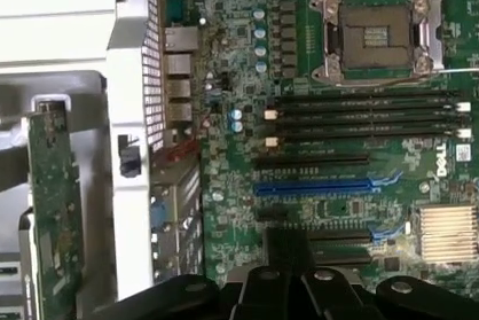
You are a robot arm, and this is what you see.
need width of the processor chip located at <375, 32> About 0.057 m.
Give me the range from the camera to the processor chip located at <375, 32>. 0.354 m from the camera.
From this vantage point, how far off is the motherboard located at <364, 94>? That's 0.354 m.
